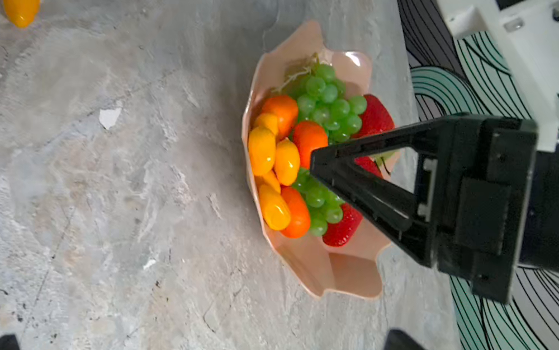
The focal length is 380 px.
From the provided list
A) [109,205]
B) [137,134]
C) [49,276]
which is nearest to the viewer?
[49,276]

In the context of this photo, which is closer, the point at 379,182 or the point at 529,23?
the point at 529,23

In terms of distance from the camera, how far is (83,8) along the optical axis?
26.0cm

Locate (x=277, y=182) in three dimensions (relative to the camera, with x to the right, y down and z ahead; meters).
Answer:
(-0.005, 0.006, 0.344)

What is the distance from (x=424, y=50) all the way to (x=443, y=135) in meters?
0.591

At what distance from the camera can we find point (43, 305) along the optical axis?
0.228m

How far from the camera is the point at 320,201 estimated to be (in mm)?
382

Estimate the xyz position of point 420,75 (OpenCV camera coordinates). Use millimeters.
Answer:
(243, -169, 722)

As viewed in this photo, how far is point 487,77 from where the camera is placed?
0.671 metres

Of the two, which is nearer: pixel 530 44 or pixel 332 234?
pixel 530 44

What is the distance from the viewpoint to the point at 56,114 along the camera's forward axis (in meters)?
0.241

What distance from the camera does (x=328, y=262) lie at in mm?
389

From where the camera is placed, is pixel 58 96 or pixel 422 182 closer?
pixel 422 182

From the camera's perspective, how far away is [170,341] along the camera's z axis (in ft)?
0.975

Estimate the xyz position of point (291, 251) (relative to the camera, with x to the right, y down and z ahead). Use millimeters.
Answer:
(7, 62, 351)

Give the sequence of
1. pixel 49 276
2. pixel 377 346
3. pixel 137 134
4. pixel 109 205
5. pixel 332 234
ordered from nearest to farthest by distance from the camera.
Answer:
pixel 49 276, pixel 109 205, pixel 137 134, pixel 332 234, pixel 377 346

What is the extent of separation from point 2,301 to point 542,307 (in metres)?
0.725

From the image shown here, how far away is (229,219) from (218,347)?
100 millimetres

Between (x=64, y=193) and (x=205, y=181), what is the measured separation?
0.411 ft

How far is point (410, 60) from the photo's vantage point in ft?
2.378

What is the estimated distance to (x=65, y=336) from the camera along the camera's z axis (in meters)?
0.238

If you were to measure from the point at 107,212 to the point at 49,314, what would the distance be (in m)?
0.072

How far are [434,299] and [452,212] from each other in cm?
49.3
